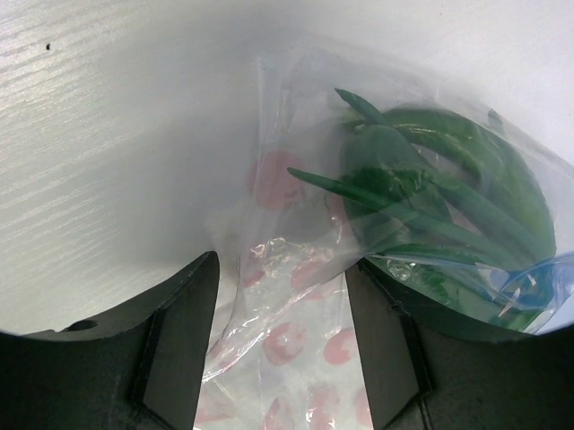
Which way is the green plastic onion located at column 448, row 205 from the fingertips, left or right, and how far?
7 centimeters to the right
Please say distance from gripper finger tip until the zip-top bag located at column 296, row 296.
approximately 2 centimeters
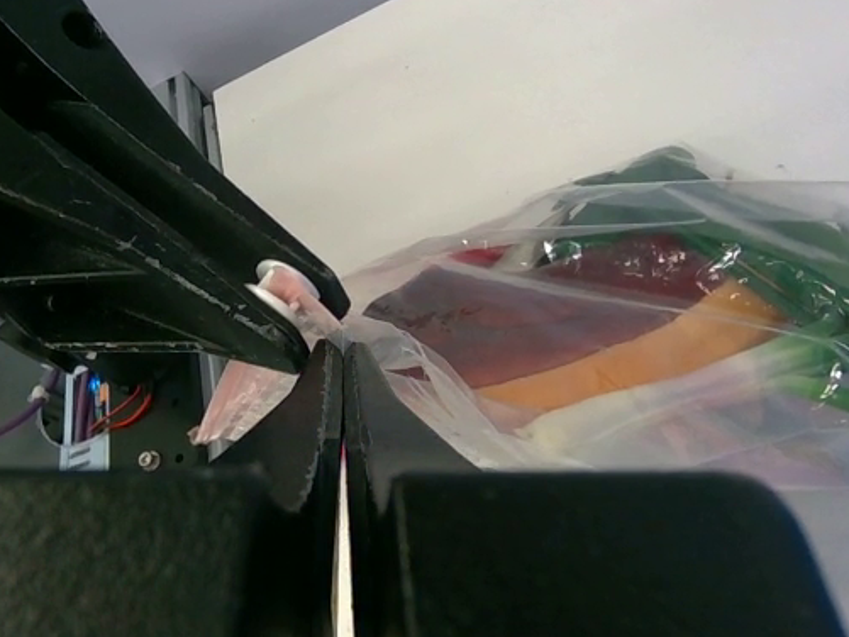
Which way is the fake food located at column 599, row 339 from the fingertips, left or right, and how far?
12 centimeters to the right
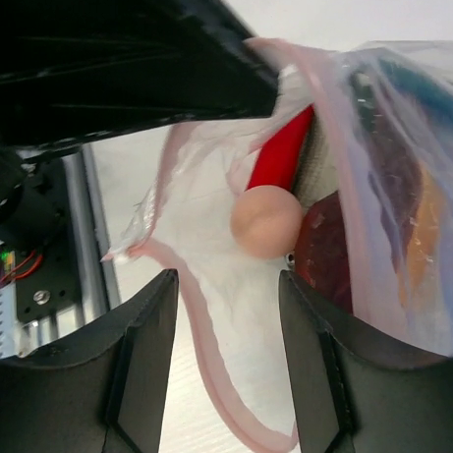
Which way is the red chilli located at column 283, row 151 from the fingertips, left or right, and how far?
4 centimeters to the right
